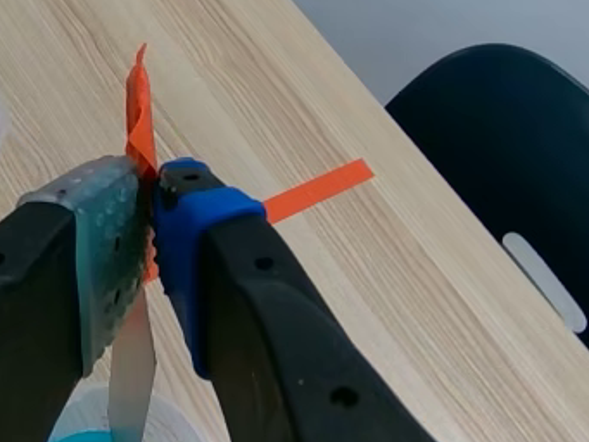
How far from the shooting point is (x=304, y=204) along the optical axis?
53.6 centimetres

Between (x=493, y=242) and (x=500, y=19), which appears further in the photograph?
(x=500, y=19)

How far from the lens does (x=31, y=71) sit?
1.631 ft

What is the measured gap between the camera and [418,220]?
1.888 ft

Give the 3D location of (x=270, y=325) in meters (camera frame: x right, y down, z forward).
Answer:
(-0.003, 0.012, 0.078)

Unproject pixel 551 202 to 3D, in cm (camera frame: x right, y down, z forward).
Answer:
(22.9, -1.8, 63.7)

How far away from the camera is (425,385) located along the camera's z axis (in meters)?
0.50

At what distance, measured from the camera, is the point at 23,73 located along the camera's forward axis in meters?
0.49

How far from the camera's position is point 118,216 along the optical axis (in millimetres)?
114

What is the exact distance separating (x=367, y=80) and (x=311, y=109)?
69.9cm

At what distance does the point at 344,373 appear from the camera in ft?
0.23

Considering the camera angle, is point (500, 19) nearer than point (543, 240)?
No

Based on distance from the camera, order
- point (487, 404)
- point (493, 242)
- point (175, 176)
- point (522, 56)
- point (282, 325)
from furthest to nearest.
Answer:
point (522, 56) → point (493, 242) → point (487, 404) → point (175, 176) → point (282, 325)

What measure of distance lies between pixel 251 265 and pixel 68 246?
0.03m

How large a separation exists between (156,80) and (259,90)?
0.303ft

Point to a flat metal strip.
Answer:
(132, 389)

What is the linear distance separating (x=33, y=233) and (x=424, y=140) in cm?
61.1

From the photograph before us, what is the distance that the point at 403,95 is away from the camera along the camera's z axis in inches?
26.73
